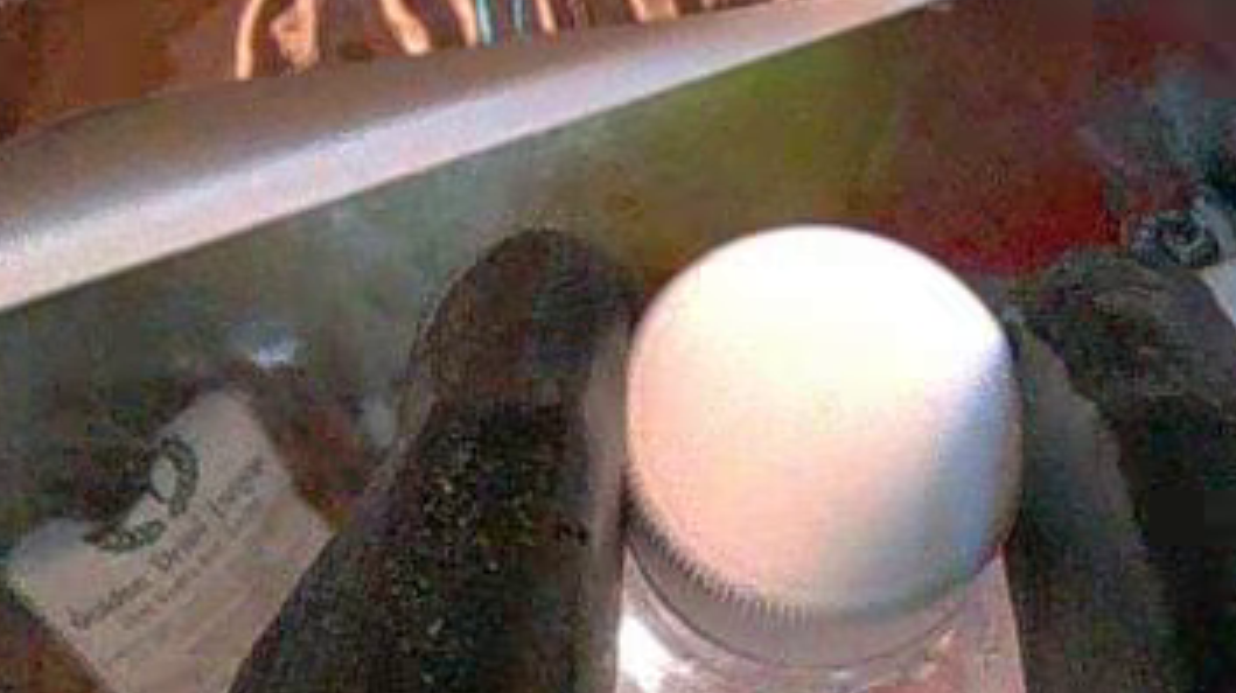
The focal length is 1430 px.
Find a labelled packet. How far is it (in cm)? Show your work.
Pixel: (159, 547)
Edges: (73, 654), (290, 476)
Apparent size = √((290 − 73)² + (654 − 476)²) = 281 px
Physical size ≈ 4.4 cm
Depth = focal length × physical size / apparent size = 1430 × 4.4 / 281 = 22.4 cm
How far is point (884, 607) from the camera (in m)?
0.086
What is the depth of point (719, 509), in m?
0.087
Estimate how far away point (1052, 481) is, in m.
0.085
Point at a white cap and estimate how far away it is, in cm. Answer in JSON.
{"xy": [821, 425], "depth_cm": 9.0}
